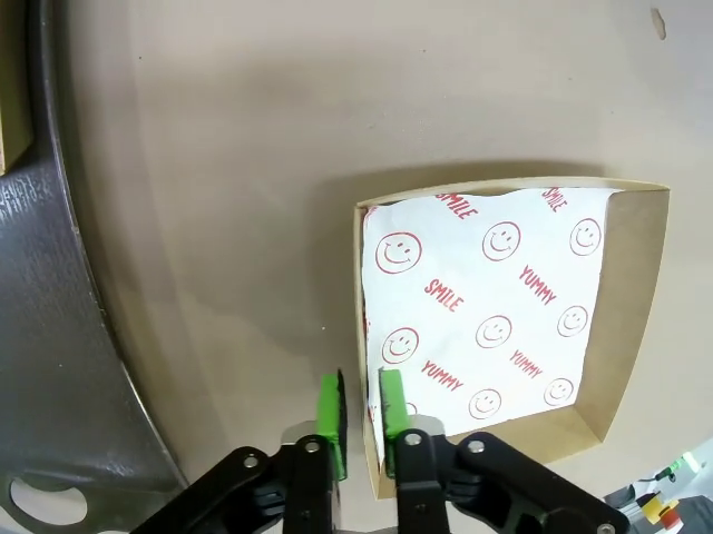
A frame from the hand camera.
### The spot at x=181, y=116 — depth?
12.8 centimetres

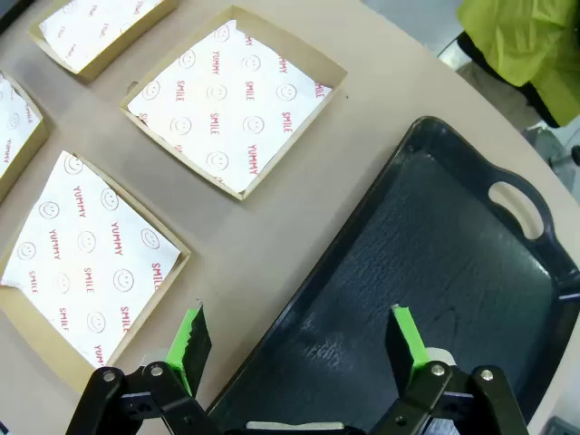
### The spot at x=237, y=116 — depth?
26.9 centimetres

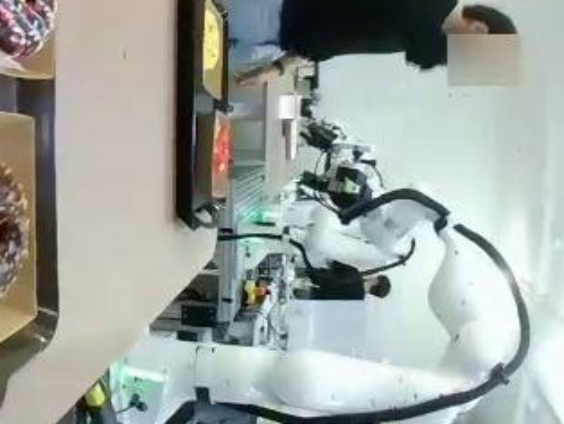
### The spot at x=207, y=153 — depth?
103.1 centimetres

